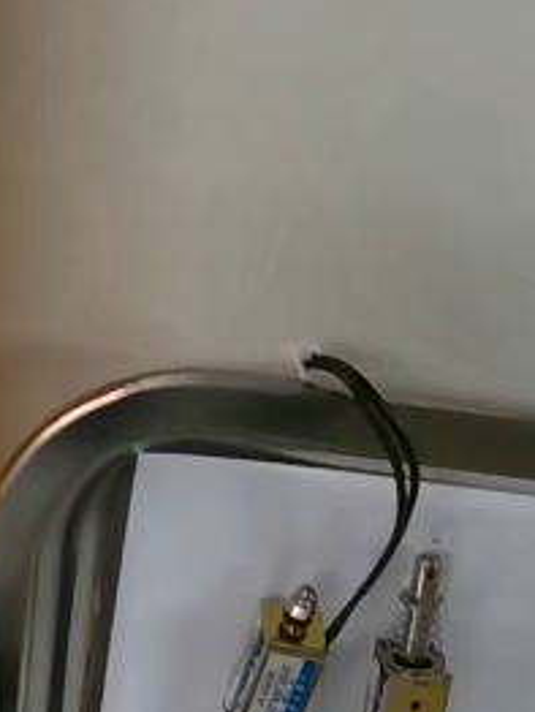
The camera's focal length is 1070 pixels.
Is the metal tray near 14,580 more than 30 cm from where the picture was taken? Answer: No
Would the point at 115,107 be more than 13 cm from the camera in this shot? Answer: Yes
Along the viewing direction, how far away is the point at 156,221? (in centimeters) Answer: 20.4
Is the point at 23,47 less than 30 cm from the camera? Answer: Yes
